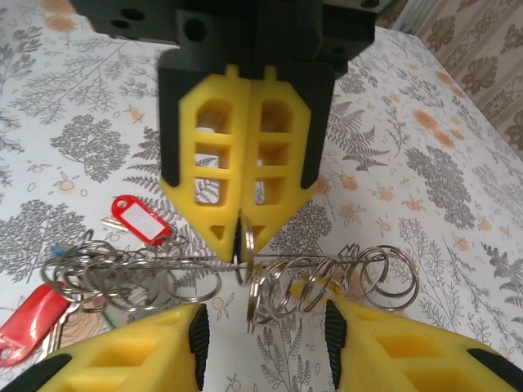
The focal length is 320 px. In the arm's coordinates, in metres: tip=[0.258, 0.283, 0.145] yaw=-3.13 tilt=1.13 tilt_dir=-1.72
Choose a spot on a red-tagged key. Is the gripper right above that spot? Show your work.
Red-tagged key: pixel (135, 216)
Where the gripper would land: (197, 381)
Error right in the picture ≈ -0.060 m
Error up in the picture ≈ 0.108 m
Picture right, in the arm's axes = (cos(yaw), sin(yaw)) = (cos(-3.13), sin(-3.13)) = (-1.000, -0.012)
Picture up, in the arm's axes = (-sin(yaw), cos(yaw)) = (0.012, -1.000)
Move = error right · picture right + error up · picture up = -0.060 · (-1.000, -0.012) + 0.108 · (0.012, -1.000) = (0.061, -0.107) m
New position = tip + move = (0.258, 0.283) + (0.061, -0.107) = (0.319, 0.176) m
Distance to move = √(0.061² + (-0.107)²) = 0.123 m
Lined up (within 0.02 m)? 0.123 ≥ 0.02, so no
